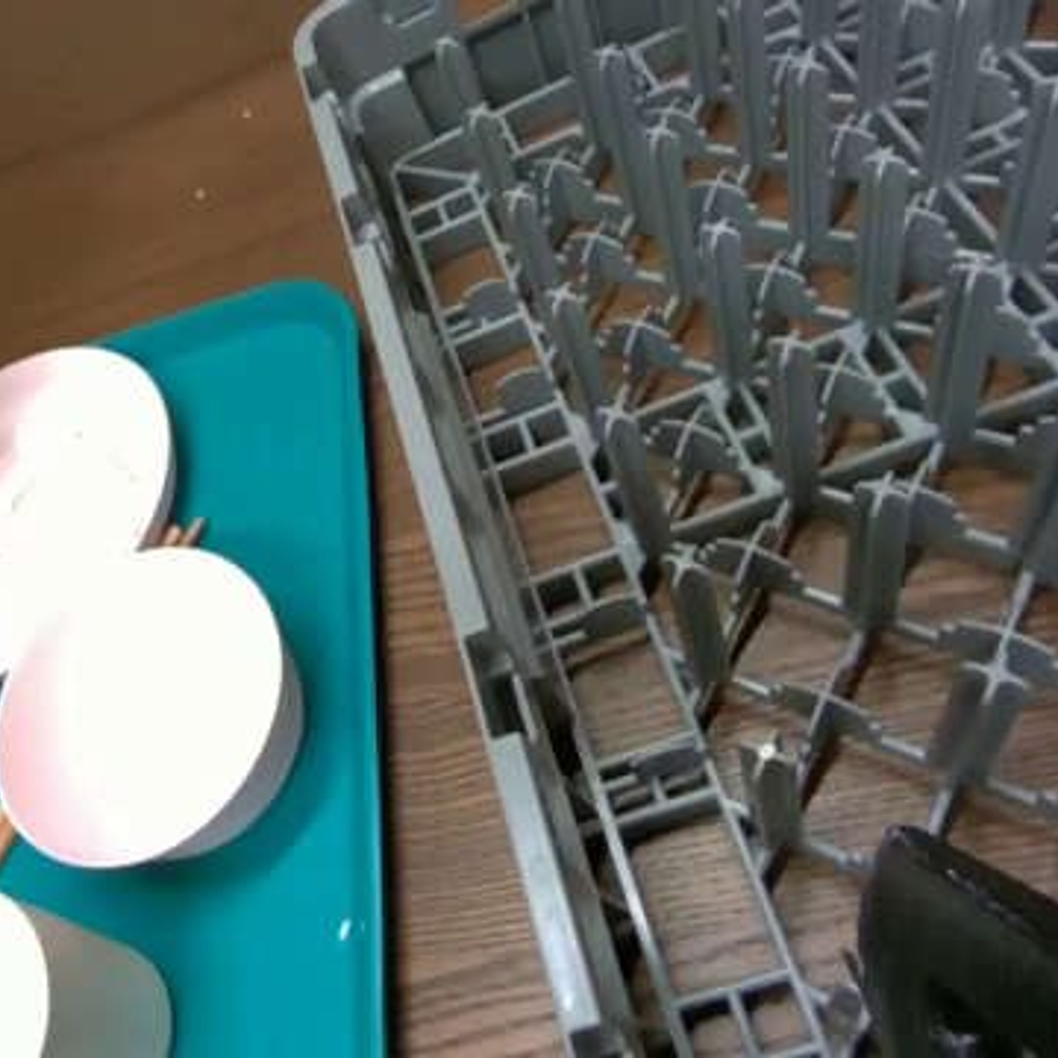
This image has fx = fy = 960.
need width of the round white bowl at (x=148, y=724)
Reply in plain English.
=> For the round white bowl at (x=148, y=724), the width is 0.116 m.
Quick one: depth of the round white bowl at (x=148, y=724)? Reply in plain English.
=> The z-distance from the camera to the round white bowl at (x=148, y=724) is 0.379 m.
